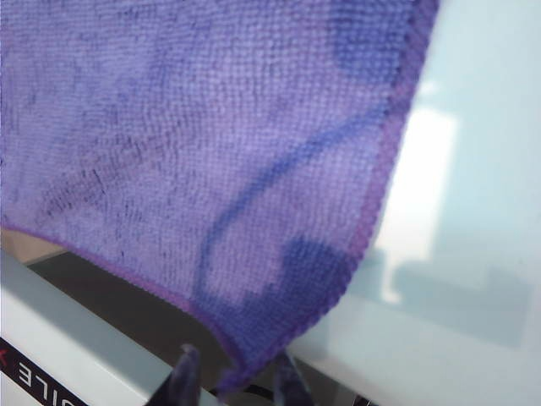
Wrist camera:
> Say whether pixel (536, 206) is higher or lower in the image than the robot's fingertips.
In the image, pixel (536, 206) appears higher than the robot's fingertips.
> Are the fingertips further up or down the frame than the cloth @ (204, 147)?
The fingertips are further down in the frame.
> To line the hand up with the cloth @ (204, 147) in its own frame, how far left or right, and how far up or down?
Shift 1.3 cm to the left and 3.7 cm up.
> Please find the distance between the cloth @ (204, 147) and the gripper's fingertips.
I estimate 5.6 cm.
